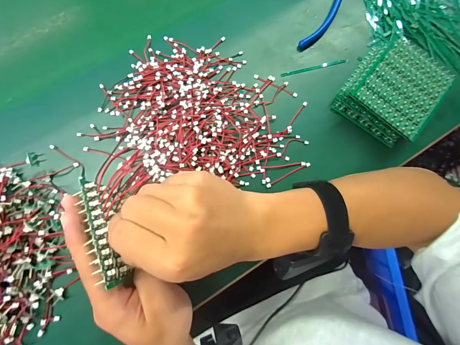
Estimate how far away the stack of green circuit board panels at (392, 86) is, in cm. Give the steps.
Edge pixels: (421, 48), (364, 130)
Real size ~ 11.8 cm
Size in the image = sqrt((421 - 364)**2 + (130 - 48)**2) = 100 px
Focal length ~ 270 px
Depth = focal length * real size / size in the image = 270 * 11.8 / 100 = 31.9 cm
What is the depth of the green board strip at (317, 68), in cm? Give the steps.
Edge pixels: (280, 75), (347, 60)
Real size ~ 8.8 cm
Size in the image = sqrt((347 - 280)**2 + (75 - 60)**2) = 69 px
Depth = focal length * real size / size in the image = 270 * 8.8 / 69 = 34.4 cm
